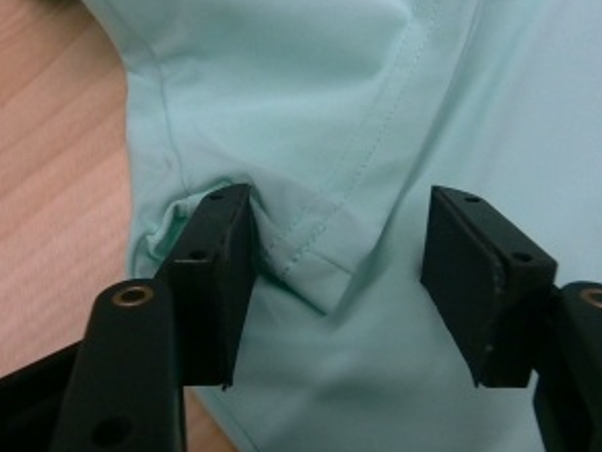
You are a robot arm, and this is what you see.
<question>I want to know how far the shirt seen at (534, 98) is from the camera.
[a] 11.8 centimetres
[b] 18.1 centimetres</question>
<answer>a</answer>
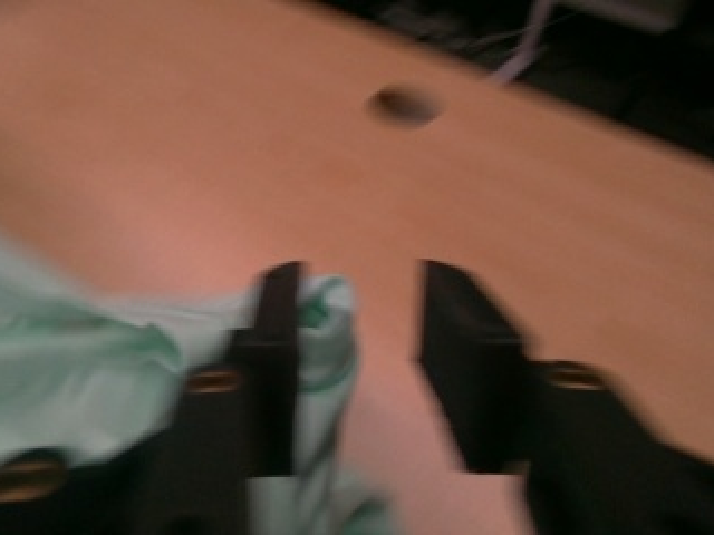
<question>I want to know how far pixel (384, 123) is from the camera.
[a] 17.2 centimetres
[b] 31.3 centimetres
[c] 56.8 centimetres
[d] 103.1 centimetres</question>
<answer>b</answer>
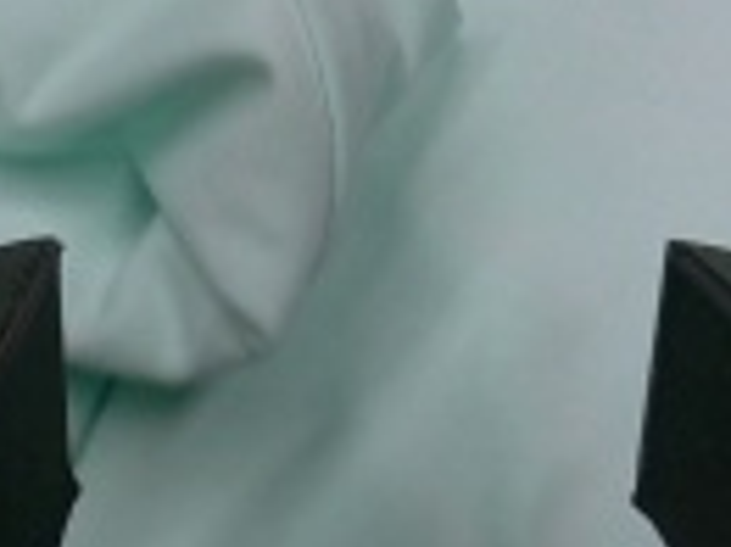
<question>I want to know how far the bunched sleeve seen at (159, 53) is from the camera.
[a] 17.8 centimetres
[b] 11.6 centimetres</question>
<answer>b</answer>
